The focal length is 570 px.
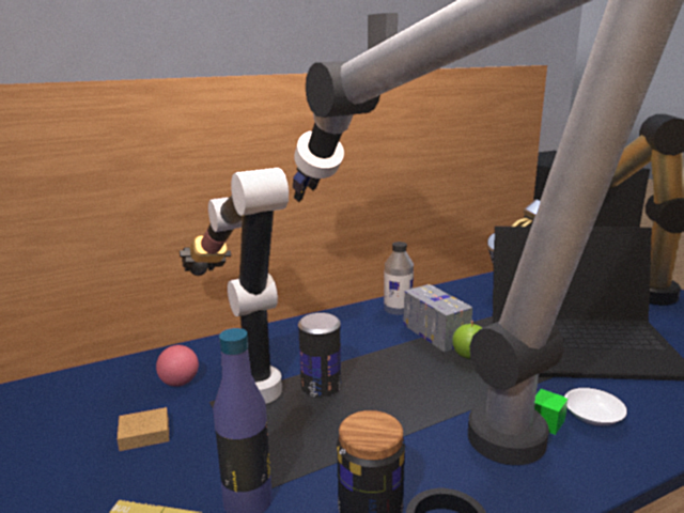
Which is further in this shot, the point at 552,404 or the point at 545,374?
the point at 545,374

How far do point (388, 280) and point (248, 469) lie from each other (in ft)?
1.934

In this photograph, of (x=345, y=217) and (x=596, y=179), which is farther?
(x=345, y=217)

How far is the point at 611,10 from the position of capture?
53.0cm

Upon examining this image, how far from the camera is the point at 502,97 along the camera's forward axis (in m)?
1.507

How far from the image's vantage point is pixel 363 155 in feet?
4.498

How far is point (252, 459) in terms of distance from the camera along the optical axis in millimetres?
653

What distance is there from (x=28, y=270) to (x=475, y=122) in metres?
1.101

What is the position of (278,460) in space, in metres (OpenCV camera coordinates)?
(-0.086, 0.277, 0.774)

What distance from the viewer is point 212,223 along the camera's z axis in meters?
0.994

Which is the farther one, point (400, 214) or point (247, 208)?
point (400, 214)

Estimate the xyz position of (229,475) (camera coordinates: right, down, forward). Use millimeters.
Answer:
(-131, 253, 659)

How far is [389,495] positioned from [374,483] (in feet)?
0.092

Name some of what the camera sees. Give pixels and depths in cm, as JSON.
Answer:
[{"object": "bottle", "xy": [398, 278], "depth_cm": 116.0}, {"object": "box", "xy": [142, 429], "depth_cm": 80.8}, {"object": "can", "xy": [320, 355], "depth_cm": 87.7}]

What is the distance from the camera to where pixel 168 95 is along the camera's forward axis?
113.0 cm

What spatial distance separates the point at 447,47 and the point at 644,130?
0.666m

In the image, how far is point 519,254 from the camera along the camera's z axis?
113.1 cm

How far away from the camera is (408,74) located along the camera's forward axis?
0.760m
